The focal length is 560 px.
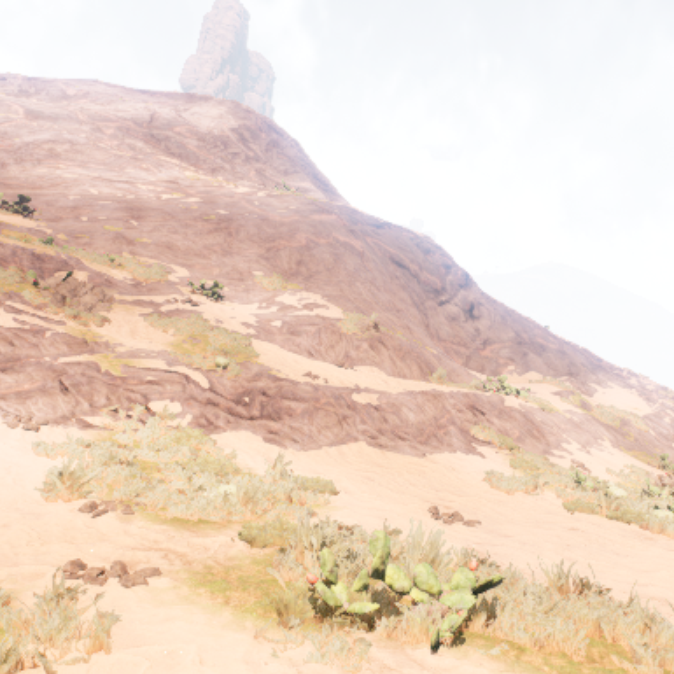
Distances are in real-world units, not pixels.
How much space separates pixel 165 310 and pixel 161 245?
5.17 m

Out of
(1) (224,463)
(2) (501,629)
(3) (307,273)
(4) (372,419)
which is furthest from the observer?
(3) (307,273)

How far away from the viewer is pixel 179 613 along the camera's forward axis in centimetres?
318

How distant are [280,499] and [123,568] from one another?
2303 millimetres

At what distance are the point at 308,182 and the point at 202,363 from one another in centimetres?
2859

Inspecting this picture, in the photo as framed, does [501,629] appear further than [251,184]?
No

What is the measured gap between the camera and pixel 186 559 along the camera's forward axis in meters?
4.17

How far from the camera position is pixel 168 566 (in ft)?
13.0

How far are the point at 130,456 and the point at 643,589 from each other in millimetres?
5613

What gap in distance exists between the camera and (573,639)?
119 inches

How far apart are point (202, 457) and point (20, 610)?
4288 mm

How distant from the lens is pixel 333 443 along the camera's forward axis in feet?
30.4

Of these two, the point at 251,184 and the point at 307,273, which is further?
the point at 251,184

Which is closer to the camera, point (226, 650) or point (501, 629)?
point (226, 650)

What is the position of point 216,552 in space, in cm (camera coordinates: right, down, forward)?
(-86, 160, 437)

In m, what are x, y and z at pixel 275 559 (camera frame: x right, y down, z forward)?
(-0.41, 1.59, 4.14)

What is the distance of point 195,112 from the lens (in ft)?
124

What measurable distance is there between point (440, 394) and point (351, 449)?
3.71 meters

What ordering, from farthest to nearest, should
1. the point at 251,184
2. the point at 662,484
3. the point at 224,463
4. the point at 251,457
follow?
the point at 251,184 > the point at 662,484 > the point at 251,457 > the point at 224,463

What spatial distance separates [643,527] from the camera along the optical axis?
23.1 feet

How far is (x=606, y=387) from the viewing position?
2512 centimetres

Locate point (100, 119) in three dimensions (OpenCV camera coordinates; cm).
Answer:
(-1178, -1111, 3048)

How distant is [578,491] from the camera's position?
8767 millimetres
